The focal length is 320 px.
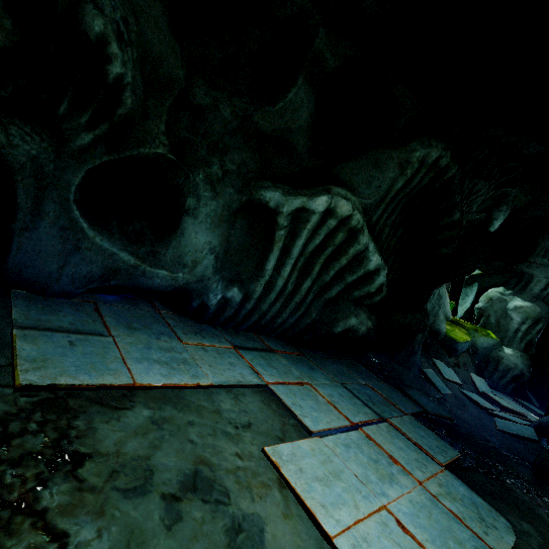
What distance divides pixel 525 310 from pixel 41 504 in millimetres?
13952

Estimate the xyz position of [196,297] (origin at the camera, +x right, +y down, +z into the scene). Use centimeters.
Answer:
(-103, 31, 428)

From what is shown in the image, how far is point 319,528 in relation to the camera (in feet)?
7.21

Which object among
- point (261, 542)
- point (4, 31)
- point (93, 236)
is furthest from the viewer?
point (93, 236)

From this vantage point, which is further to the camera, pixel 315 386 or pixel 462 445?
pixel 462 445

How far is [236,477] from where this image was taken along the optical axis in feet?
7.58

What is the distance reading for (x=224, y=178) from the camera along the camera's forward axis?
14.6 ft

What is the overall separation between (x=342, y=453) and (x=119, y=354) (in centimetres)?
234

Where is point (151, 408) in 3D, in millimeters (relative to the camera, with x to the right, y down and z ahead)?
(-986, 1075, 2594)

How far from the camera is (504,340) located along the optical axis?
38.4 feet

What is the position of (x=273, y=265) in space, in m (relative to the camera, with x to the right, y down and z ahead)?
(-0.01, -0.13, 4.56)

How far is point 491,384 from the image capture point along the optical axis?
36.7ft

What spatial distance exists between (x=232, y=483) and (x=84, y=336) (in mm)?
1896

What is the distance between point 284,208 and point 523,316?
1149 centimetres

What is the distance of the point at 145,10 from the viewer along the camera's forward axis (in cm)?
337

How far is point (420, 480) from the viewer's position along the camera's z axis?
129 inches

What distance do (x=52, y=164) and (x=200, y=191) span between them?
61.2 inches

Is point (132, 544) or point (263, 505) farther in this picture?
point (263, 505)

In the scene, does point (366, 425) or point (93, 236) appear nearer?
point (93, 236)

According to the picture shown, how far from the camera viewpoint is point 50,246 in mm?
3332

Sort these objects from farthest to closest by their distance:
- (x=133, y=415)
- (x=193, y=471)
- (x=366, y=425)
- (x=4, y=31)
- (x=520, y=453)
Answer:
(x=520, y=453), (x=366, y=425), (x=4, y=31), (x=133, y=415), (x=193, y=471)

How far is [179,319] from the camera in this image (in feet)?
14.5

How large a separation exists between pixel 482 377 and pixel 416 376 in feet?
15.4
